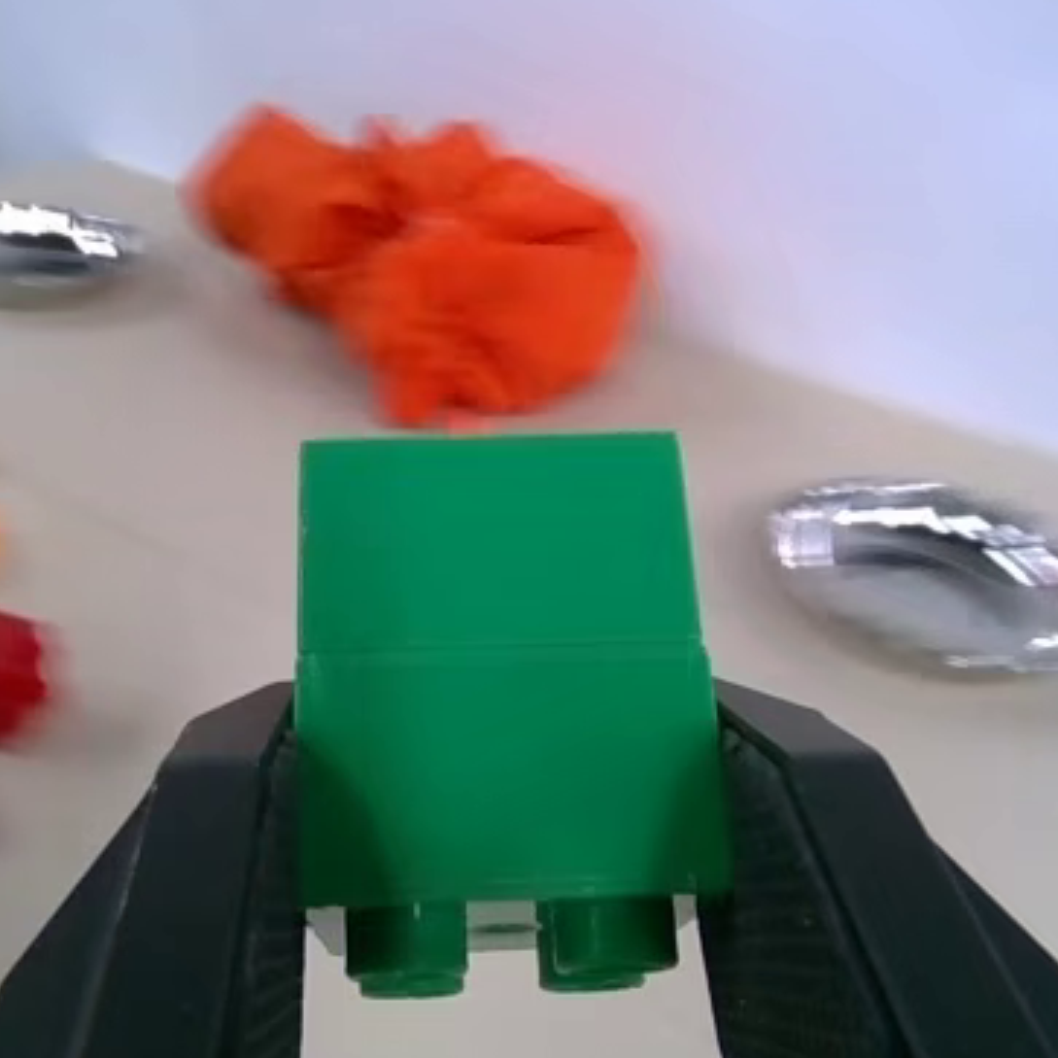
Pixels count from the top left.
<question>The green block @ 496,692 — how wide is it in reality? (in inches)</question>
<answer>roughly 1.3 inches</answer>
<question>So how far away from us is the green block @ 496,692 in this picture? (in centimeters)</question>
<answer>roughly 8.9 centimeters</answer>
